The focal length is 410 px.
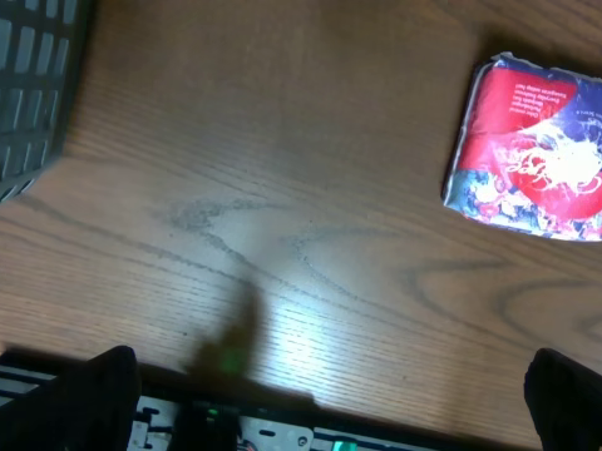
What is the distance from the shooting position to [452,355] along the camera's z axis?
0.402m

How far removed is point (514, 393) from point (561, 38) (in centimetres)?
34.7

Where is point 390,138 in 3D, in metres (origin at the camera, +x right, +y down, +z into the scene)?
(0.078, -0.076, 0.349)

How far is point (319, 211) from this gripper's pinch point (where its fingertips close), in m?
0.276

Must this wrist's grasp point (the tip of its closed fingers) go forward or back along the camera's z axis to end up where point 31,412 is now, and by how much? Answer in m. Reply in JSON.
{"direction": "back", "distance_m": 0.028}

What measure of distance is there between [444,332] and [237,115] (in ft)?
0.929

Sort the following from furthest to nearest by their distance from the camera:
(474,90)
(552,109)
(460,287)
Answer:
(460,287) → (474,90) → (552,109)

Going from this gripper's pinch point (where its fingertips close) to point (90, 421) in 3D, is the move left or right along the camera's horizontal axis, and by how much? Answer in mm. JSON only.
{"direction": "left", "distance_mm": 47}

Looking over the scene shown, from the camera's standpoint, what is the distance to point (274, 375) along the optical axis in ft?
1.345

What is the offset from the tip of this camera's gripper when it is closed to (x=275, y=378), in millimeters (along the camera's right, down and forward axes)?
(-31, 120, 316)

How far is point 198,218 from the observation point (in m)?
0.371

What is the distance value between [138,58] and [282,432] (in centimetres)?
35.9

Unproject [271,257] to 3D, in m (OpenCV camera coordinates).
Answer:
(-0.026, 0.029, 0.379)

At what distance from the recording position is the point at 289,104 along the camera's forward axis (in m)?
0.344

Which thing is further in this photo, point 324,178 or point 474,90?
point 324,178

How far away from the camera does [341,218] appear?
36.8 cm

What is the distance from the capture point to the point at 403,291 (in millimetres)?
385

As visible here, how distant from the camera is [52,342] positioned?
40.4 centimetres

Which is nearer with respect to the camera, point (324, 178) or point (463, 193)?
point (463, 193)

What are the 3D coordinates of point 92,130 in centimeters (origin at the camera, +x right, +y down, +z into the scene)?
(-17.5, -8.0, 35.4)

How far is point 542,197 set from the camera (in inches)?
11.91

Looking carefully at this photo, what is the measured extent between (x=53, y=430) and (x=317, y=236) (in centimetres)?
30.9

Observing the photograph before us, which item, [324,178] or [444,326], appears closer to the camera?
[324,178]

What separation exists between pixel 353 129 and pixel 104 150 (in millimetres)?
212

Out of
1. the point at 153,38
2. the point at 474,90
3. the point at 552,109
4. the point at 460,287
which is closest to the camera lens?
the point at 552,109

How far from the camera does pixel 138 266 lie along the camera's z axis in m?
0.384

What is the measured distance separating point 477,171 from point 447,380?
22.8 cm
